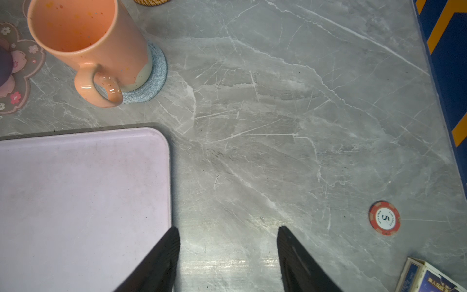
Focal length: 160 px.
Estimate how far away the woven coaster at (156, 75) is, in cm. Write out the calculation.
Physical size ~ 8.8 cm
Edges: (135, 102), (162, 51)
Apparent size = sqrt((162 - 135)**2 + (102 - 51)**2) = 58 px
Depth = focal length * physical size / apparent size = 160 * 8.8 / 58 = 24.3 cm
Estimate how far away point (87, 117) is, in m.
0.251
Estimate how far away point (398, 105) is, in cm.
24.7
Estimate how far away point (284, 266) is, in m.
0.084
